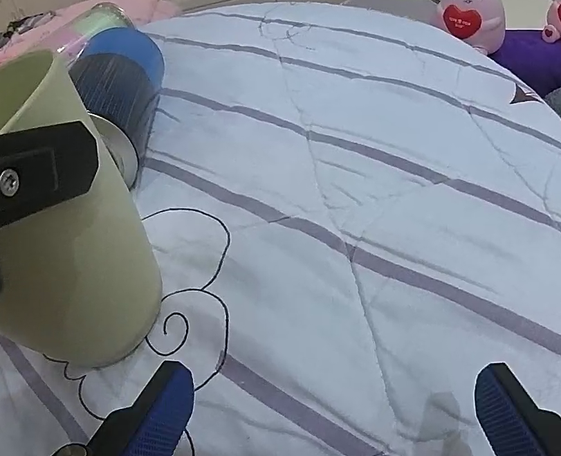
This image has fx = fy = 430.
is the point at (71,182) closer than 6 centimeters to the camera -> no
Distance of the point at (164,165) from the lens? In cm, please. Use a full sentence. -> From where the picture was taken, the point at (164,165) is about 23.4 centimeters away.
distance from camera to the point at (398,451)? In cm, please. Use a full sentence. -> The camera is separated from the point at (398,451) by 11.6 centimeters.
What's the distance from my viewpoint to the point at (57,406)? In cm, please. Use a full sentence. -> Along the camera's viewing axis, the point at (57,406) is 14.3 centimeters out.
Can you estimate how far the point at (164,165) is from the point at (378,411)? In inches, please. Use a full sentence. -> The vector from the point at (378,411) to the point at (164,165) has a length of 6.8 inches.
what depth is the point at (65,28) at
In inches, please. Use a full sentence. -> Relative to the camera, the point at (65,28) sits at a depth of 11.0 inches.
